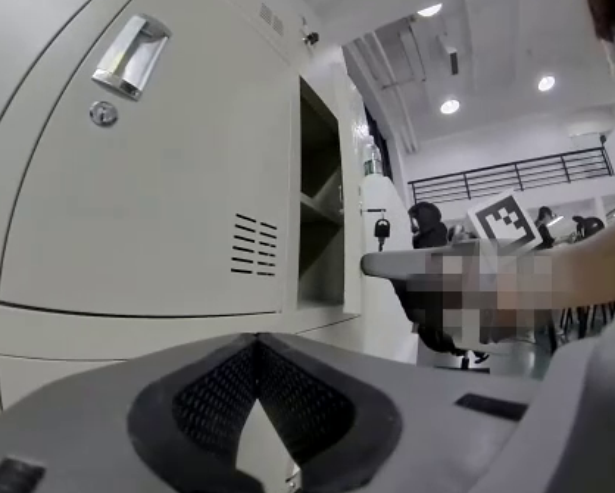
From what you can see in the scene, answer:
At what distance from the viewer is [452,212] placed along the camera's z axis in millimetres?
5613

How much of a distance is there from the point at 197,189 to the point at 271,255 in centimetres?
11.7

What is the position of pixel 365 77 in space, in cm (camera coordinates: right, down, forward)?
(135.3, -337.8, 384.3)

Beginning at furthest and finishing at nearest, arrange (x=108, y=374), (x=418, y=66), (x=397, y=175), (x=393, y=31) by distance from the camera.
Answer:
(x=397, y=175) → (x=418, y=66) → (x=393, y=31) → (x=108, y=374)

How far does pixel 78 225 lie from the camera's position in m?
0.093

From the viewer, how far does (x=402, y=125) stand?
5.508 m

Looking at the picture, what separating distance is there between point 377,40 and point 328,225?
472.3 centimetres

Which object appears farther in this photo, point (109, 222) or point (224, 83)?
point (224, 83)

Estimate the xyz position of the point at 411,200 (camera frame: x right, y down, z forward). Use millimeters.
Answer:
(2939, -1212, 6109)

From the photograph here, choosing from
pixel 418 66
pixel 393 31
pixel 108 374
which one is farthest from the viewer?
pixel 418 66

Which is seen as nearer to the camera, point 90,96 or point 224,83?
point 90,96

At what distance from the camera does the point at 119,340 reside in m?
0.112

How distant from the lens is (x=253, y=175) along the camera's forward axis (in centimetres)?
23.8

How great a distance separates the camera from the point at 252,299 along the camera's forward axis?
0.227 meters

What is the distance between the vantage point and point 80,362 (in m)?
0.087

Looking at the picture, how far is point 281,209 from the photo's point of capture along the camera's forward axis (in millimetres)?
280

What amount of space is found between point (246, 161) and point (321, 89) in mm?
362

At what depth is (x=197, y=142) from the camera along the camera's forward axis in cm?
17.4

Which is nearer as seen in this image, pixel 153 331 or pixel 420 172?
pixel 153 331

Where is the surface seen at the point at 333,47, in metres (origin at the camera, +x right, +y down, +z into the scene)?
(0.129, -0.697, 0.624)

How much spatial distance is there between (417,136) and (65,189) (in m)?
7.269

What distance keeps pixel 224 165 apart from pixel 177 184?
6.0cm

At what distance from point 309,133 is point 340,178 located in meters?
0.159
